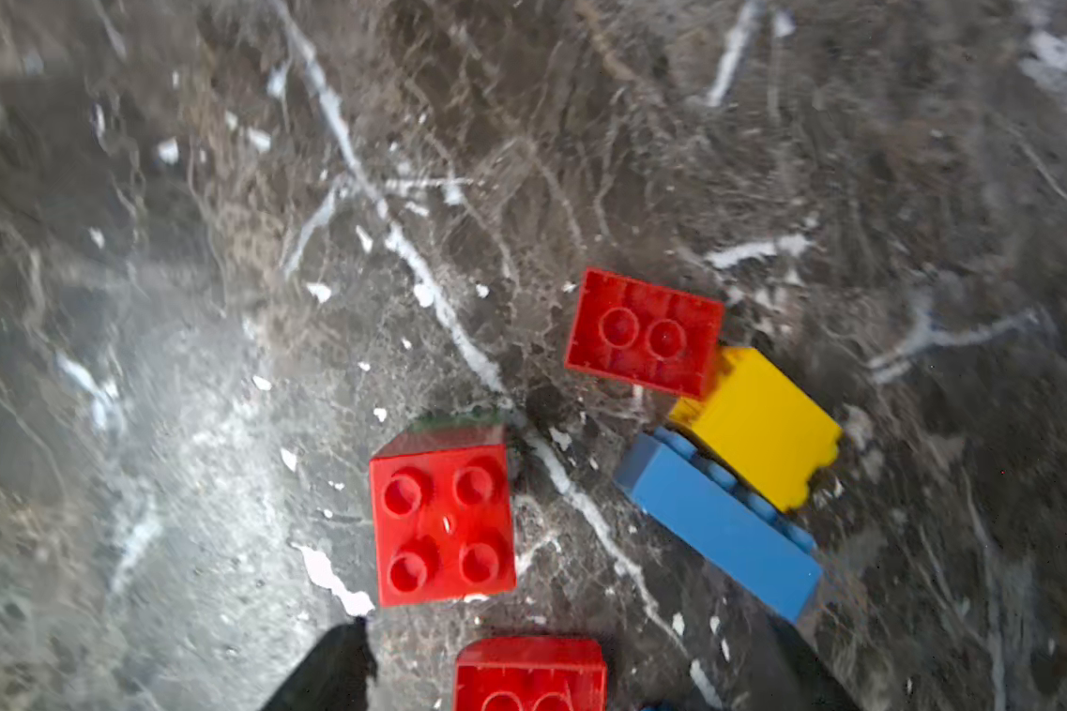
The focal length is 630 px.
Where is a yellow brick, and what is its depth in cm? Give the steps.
Pixel: (759, 425)
Edge pixels: (713, 386), (816, 469)
Size in pixels = √((816 − 713)² + (469 − 386)²) = 132 px
True size ≈ 4.1 cm
Depth = focal length × true size ÷ size in pixels = 630 × 4.1 ÷ 132 = 19.6 cm
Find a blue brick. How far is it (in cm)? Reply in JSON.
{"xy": [672, 479], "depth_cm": 19.7}
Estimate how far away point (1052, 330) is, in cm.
24.4
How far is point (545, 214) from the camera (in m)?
0.23
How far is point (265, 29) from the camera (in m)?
0.23
